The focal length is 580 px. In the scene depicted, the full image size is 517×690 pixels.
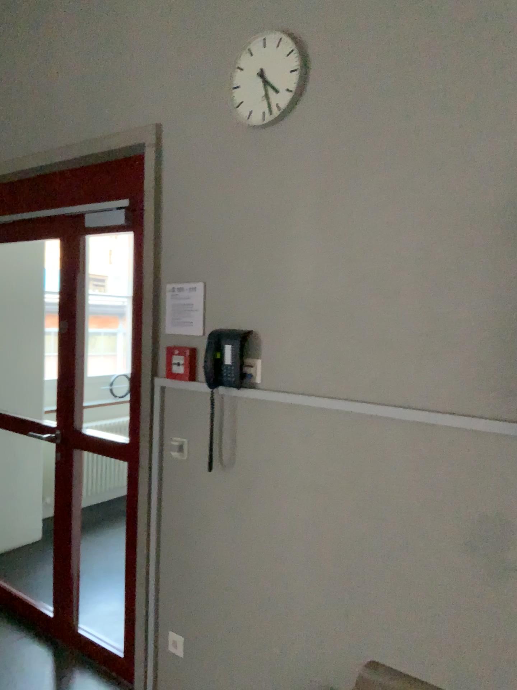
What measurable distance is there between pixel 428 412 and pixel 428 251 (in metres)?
0.48

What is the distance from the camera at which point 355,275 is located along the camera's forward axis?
185cm

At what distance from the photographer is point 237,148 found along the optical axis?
7.03 ft

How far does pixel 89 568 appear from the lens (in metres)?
3.74

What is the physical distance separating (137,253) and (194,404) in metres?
0.69

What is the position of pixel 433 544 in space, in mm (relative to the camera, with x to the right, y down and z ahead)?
(521, 612, 1705)

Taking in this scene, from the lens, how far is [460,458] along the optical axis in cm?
165

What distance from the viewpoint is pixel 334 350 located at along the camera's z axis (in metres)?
1.90

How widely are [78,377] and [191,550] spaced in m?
1.09

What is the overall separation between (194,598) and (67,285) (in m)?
1.59

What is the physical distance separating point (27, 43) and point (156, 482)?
7.72ft

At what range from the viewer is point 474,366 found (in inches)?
64.1

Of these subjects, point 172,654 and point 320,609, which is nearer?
point 320,609

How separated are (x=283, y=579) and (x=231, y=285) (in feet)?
3.53

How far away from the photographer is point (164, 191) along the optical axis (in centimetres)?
238

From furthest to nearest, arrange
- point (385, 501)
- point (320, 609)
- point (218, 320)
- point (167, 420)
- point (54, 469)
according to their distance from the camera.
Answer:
1. point (54, 469)
2. point (167, 420)
3. point (218, 320)
4. point (320, 609)
5. point (385, 501)

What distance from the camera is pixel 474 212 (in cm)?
162

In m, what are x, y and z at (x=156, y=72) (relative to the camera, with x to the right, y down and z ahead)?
(-0.42, -1.10, 2.40)

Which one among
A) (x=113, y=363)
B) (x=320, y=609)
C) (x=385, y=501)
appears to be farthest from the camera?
(x=113, y=363)

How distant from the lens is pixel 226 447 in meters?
2.20

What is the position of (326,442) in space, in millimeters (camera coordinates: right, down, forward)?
(229, 350, 1932)

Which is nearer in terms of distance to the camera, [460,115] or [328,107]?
[460,115]

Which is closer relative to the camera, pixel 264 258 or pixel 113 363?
pixel 264 258
